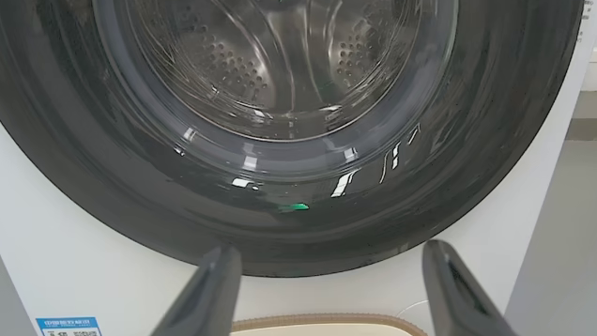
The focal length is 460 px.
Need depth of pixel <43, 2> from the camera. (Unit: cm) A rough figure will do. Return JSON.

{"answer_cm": 36}

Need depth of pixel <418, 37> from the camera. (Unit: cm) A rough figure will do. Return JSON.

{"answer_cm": 41}

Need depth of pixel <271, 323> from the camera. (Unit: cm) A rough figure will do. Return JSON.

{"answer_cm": 53}

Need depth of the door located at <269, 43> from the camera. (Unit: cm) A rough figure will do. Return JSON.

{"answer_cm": 45}

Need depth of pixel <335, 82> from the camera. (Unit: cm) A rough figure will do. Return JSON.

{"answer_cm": 46}

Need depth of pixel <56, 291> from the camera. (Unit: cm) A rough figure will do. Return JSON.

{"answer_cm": 52}

